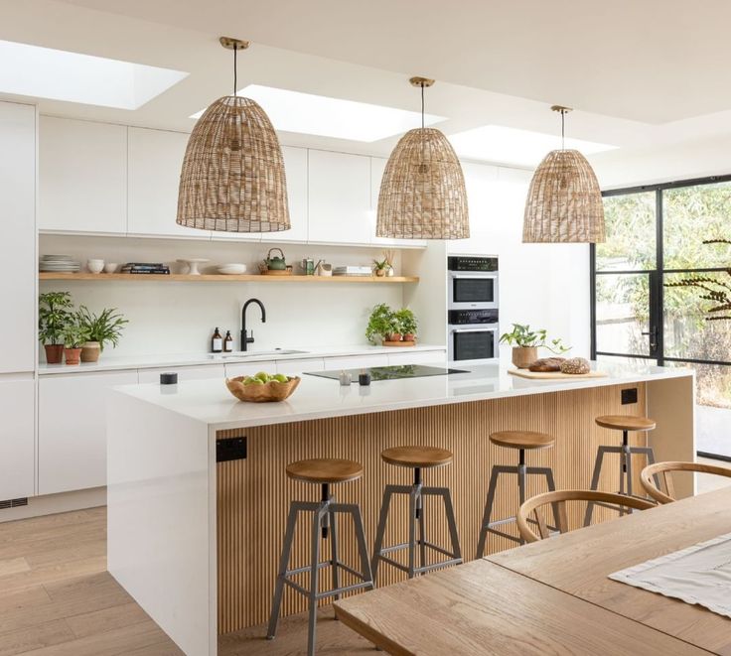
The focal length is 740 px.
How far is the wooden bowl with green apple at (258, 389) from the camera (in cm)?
297.5
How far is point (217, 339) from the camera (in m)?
5.79
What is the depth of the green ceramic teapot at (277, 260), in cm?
596.1
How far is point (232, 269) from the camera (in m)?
5.72
